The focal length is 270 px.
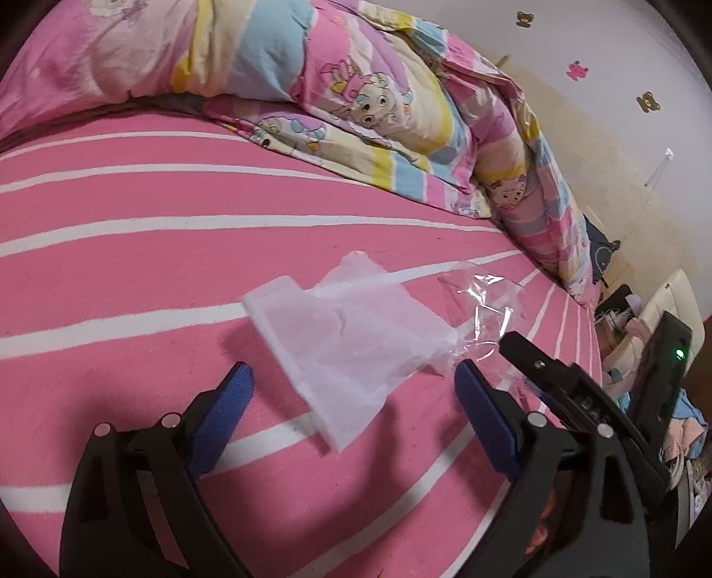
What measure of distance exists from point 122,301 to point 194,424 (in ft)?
0.247

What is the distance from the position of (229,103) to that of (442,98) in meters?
0.327

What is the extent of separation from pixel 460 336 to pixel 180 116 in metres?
0.363

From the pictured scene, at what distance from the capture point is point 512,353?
0.498ft

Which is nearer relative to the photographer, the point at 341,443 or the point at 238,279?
the point at 341,443

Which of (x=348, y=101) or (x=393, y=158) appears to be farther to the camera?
(x=393, y=158)

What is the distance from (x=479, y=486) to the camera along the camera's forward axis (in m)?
0.136

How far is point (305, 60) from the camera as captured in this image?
208 mm

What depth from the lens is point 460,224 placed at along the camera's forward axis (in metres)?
0.423

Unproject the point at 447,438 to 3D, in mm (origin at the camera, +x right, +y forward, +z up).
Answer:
(60, 151, -96)

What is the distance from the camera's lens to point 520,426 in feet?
0.220

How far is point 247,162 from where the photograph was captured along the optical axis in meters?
0.216

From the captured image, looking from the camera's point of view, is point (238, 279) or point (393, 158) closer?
point (238, 279)

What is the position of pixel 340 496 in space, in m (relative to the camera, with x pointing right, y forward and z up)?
(-0.006, 0.100, -0.095)

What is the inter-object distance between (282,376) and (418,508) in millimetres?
105

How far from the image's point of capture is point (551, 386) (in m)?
0.120

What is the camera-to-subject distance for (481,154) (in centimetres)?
45.2
